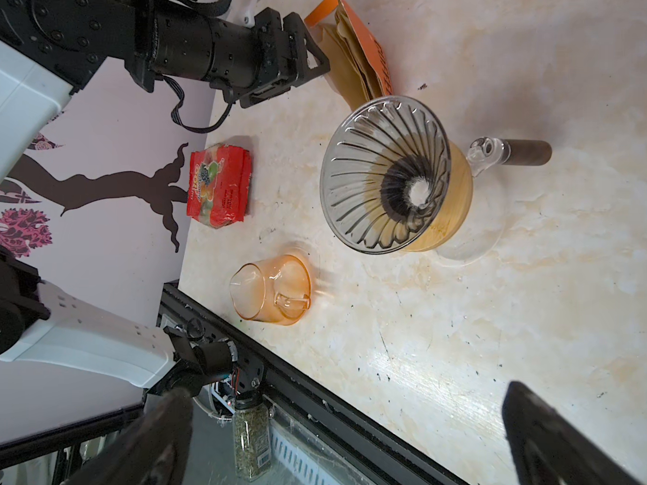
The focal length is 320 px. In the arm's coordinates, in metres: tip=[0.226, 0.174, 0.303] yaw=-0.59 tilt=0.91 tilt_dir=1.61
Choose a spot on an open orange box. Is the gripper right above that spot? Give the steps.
Open orange box: pixel (369, 47)
Where the gripper would land: (515, 327)
Gap right in the image ≈ -0.120 m
Gap up in the image ≈ 0.323 m
Image right, in the arm's axes = (cos(yaw), sin(yaw)) = (cos(-0.59), sin(-0.59)) = (0.831, -0.556)
Image up, in the arm's axes = (-sin(yaw), cos(yaw)) = (0.556, 0.831)
Move = gap right × image right + gap up × image up = -0.120 × (0.831, -0.556) + 0.323 × (0.556, 0.831) = (0.080, 0.335) m
Target = tip + move = (0.226, 0.174) + (0.080, 0.335) = (0.306, 0.509) m
Length of the move = √(0.080² + 0.335²) = 0.344 m
Lined up (within 0.02 m)? 0.344 ≥ 0.02, so no
